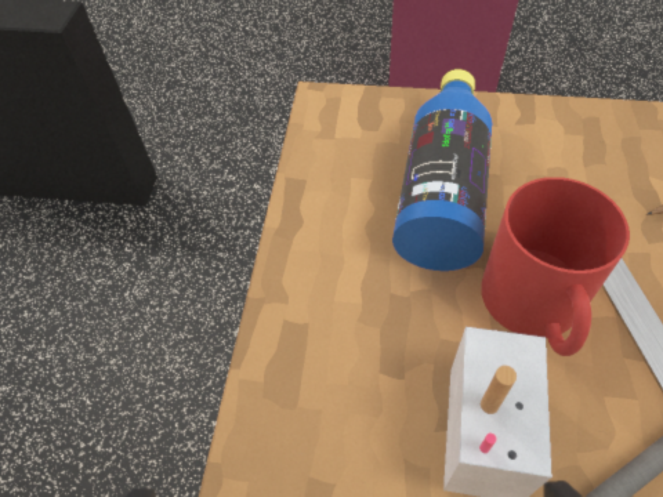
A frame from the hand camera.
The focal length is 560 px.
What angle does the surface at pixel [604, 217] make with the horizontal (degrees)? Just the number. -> 90
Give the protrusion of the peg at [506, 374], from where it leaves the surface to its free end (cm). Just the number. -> 4
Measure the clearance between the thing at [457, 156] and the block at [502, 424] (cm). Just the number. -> 8
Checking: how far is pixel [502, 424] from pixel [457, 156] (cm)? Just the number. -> 20
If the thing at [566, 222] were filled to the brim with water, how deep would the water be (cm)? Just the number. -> 8
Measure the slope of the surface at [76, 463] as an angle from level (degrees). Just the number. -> 0
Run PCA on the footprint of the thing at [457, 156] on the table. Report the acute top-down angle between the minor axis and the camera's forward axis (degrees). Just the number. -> 78
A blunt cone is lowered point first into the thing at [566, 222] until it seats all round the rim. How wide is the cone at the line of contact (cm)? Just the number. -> 7
